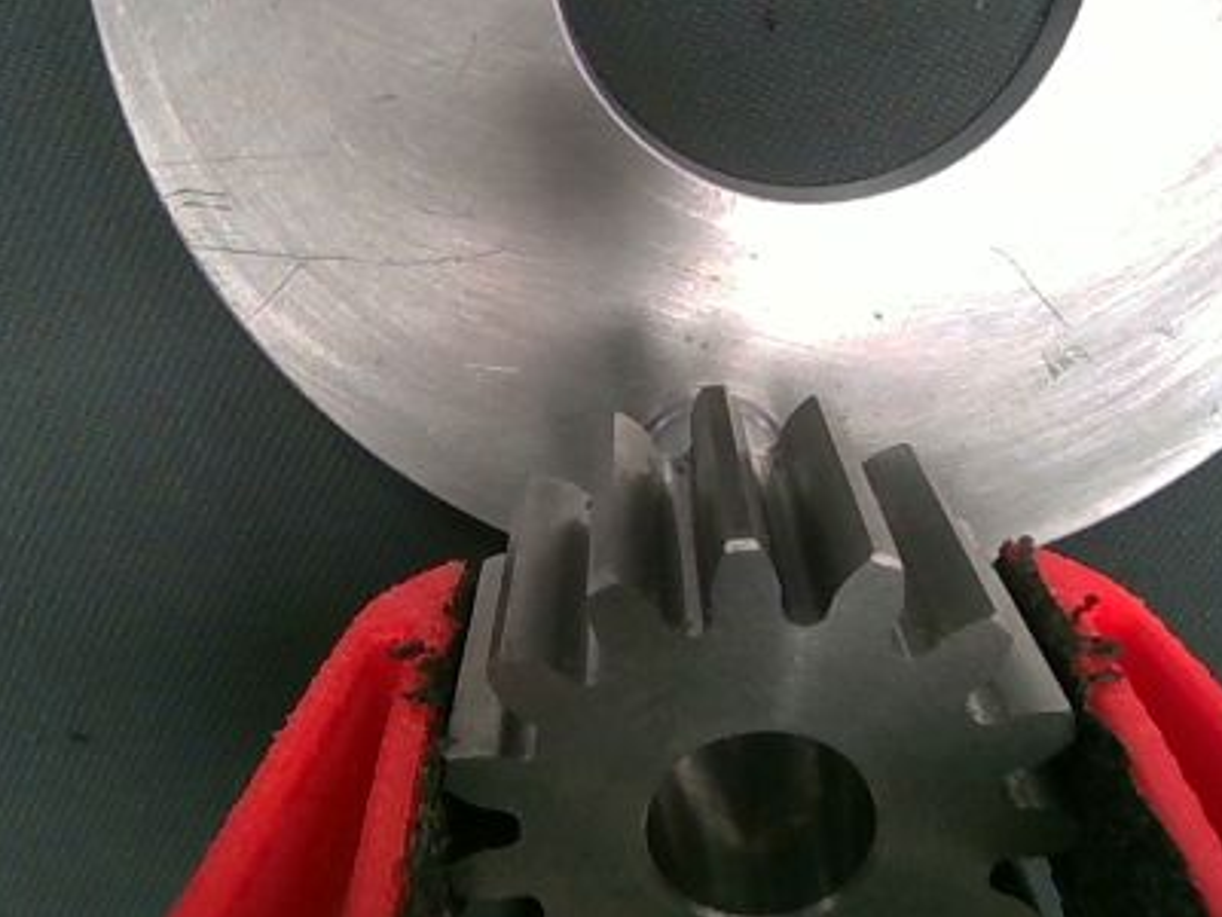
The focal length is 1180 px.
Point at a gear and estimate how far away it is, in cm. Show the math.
Location: (762, 716)
Endpoints: (456, 704), (1064, 704)
Size in the image = 1064 - 456 = 608 px
Physical size ≈ 3.9 cm
Distance = focal length · physical size / size in the image = 1180 · 3.9 / 608 = 7.6 cm
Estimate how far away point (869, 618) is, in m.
0.07
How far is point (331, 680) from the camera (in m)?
0.07
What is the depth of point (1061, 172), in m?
0.12
